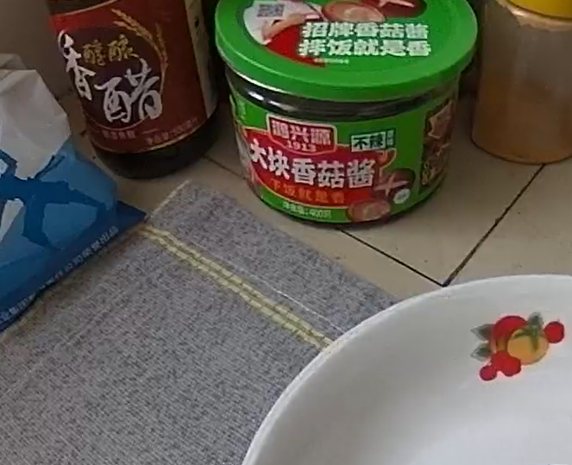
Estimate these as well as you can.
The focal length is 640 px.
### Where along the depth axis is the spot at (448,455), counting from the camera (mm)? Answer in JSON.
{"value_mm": 182}

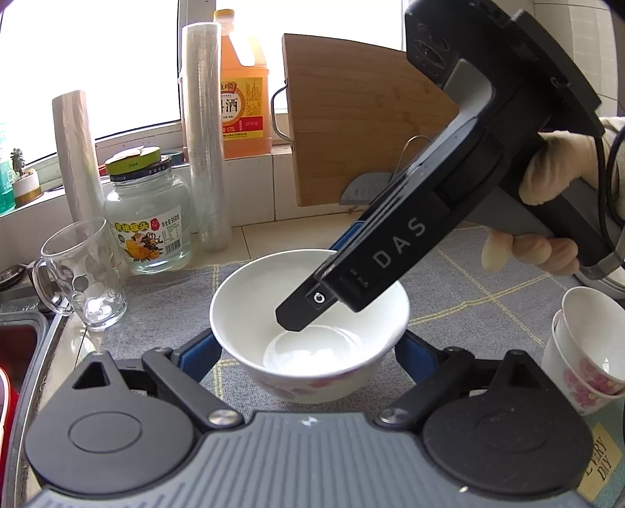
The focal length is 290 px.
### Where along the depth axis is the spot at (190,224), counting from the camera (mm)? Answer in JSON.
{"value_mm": 368}

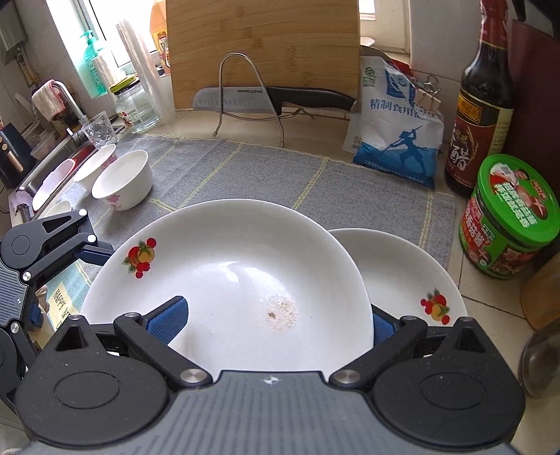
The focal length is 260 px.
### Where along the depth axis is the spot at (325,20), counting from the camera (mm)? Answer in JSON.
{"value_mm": 249}

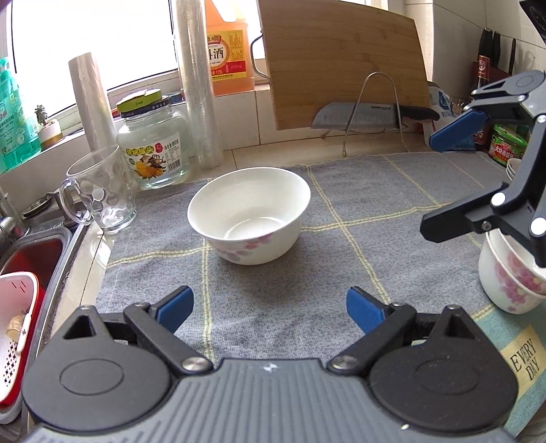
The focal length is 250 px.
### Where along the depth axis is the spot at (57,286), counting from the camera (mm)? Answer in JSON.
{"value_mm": 216}

